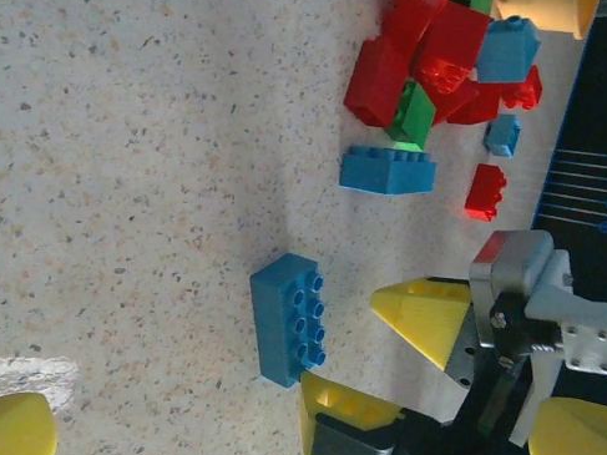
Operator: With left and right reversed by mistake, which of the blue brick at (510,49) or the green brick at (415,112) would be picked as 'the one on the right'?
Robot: The green brick.
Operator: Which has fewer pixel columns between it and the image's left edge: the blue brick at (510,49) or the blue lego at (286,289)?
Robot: The blue lego.
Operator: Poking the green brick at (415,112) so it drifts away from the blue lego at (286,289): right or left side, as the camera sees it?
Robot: Left.
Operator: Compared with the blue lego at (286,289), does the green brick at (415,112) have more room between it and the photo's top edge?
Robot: No.
